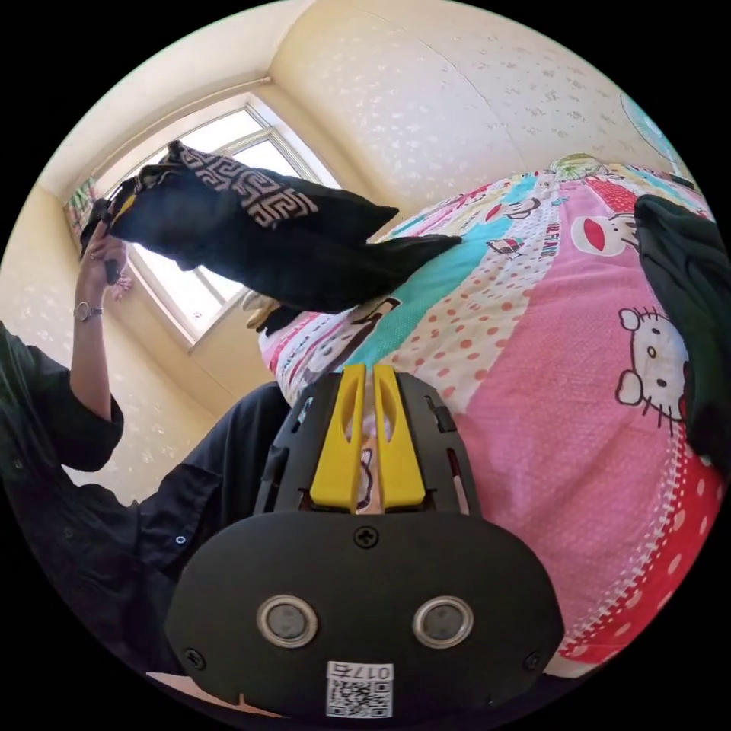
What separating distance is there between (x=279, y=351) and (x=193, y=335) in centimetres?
130.6

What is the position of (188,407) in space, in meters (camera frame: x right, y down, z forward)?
(-1.148, 0.220, 1.078)

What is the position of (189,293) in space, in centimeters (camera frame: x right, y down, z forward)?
(-132.8, -59.4, 120.0)

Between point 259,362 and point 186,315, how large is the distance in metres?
0.685

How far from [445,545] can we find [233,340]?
1.626 meters

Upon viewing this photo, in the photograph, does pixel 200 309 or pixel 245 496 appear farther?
pixel 200 309

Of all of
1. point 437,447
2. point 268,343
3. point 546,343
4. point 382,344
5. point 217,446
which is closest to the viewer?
point 437,447

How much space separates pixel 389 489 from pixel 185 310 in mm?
1837

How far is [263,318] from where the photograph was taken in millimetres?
769

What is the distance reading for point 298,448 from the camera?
0.073 m

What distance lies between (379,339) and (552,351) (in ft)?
0.511

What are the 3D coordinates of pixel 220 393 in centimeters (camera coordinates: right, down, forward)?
(-105.2, 14.2, 131.9)

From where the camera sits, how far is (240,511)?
0.230 meters

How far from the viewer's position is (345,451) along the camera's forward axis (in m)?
0.073

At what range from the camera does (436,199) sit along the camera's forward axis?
4.155 feet

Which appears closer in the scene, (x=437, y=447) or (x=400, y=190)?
(x=437, y=447)

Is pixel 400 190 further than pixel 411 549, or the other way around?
pixel 400 190

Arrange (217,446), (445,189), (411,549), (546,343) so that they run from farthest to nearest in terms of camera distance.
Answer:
(445,189)
(217,446)
(546,343)
(411,549)

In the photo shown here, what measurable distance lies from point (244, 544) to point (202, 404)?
166.6 centimetres

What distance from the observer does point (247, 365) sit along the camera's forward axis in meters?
1.397

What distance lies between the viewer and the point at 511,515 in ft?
0.208

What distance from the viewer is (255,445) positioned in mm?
304

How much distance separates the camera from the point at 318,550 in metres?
0.041
